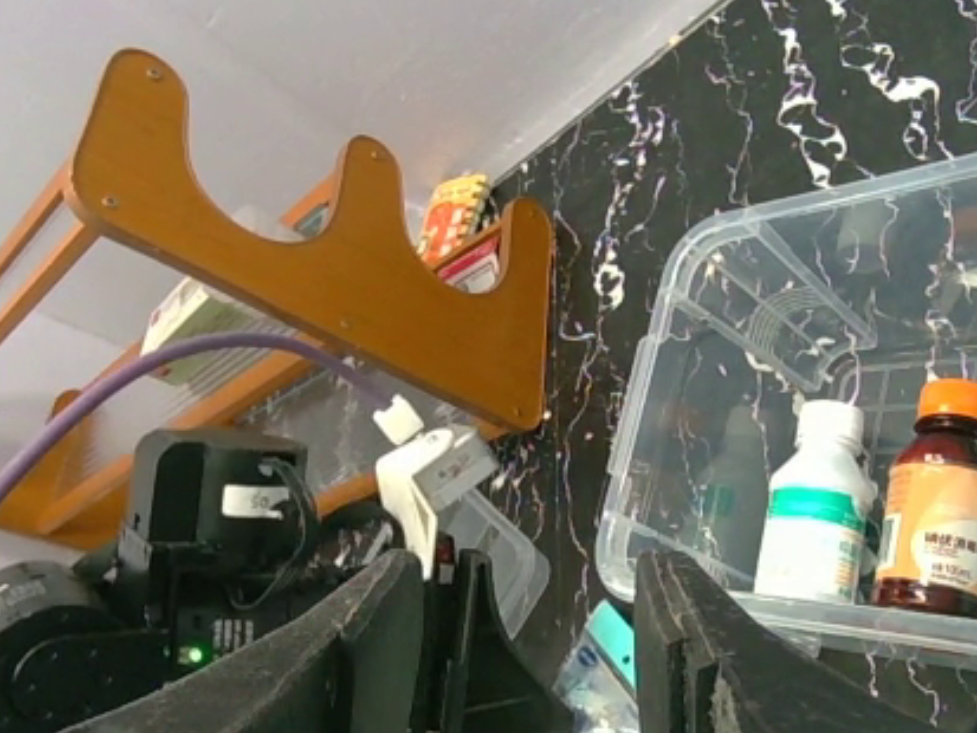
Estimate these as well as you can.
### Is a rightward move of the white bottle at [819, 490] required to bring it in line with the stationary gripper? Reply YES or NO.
NO.

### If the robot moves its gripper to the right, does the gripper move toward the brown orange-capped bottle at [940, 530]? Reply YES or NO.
YES.

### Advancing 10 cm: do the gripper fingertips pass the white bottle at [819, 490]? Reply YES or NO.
NO.

